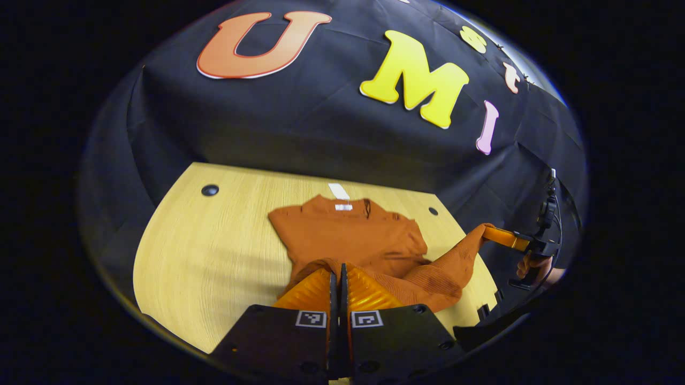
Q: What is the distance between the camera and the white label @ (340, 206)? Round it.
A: The camera is separated from the white label @ (340, 206) by 0.51m.
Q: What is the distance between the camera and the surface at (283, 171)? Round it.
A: The camera is separated from the surface at (283, 171) by 0.57m.
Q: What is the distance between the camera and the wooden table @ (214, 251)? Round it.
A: The camera is separated from the wooden table @ (214, 251) by 0.27m.
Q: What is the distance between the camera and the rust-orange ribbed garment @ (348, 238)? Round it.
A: The camera is separated from the rust-orange ribbed garment @ (348, 238) by 0.40m.
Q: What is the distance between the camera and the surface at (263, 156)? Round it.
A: The camera is separated from the surface at (263, 156) by 0.50m.
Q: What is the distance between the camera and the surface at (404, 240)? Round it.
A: The camera is separated from the surface at (404, 240) by 0.44m.
